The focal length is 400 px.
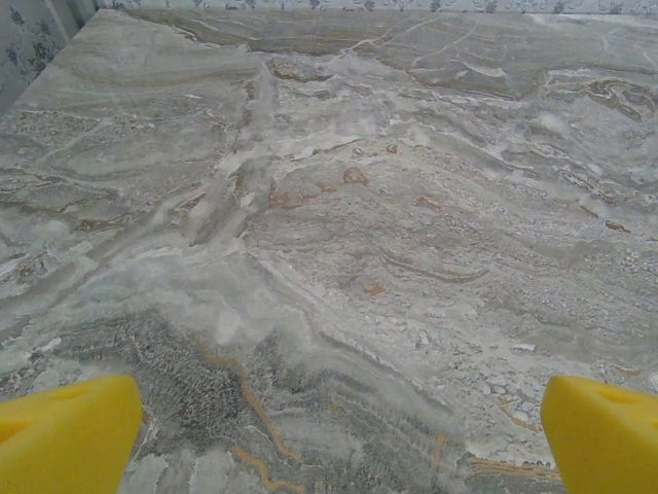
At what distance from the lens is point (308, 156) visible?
9.52 inches

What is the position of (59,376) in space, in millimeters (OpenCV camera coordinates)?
(-111, 52, 161)

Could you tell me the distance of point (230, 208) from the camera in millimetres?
217

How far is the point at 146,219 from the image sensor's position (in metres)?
0.213

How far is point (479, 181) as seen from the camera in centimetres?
22.9

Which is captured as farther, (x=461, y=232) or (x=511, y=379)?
(x=461, y=232)

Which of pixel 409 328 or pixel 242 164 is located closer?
pixel 409 328

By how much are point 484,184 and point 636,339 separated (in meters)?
0.104

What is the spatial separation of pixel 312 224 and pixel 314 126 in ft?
0.277

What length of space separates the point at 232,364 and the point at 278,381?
20 mm

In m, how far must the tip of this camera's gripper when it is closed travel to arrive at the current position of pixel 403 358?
0.078

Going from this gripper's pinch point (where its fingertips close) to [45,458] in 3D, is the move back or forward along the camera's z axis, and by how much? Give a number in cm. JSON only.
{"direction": "back", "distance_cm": 2.7}

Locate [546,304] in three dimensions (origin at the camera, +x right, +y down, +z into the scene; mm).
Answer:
(95, 25, 180)

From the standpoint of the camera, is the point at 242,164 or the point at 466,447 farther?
the point at 242,164

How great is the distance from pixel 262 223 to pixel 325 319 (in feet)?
0.211

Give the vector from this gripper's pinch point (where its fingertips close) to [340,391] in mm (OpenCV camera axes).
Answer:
(1, 21, 64)

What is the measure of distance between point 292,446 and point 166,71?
0.284 meters

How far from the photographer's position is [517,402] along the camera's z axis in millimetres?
154

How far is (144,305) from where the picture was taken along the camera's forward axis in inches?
7.14

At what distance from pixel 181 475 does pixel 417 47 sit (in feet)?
1.076

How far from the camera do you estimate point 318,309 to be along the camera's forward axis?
17.9 centimetres

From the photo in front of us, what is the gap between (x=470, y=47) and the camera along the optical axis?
12.79 inches

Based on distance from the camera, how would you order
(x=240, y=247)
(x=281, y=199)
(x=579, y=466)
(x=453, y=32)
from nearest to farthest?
(x=579, y=466) < (x=240, y=247) < (x=281, y=199) < (x=453, y=32)

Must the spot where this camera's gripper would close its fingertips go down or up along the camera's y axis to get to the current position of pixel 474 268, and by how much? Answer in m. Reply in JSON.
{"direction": "up", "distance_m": 0.025}

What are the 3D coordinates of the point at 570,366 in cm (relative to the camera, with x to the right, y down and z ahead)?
(9.6, 4.8, 16.3)

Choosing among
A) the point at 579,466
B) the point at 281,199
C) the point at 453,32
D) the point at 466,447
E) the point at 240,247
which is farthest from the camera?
the point at 453,32

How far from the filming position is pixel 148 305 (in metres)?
0.181
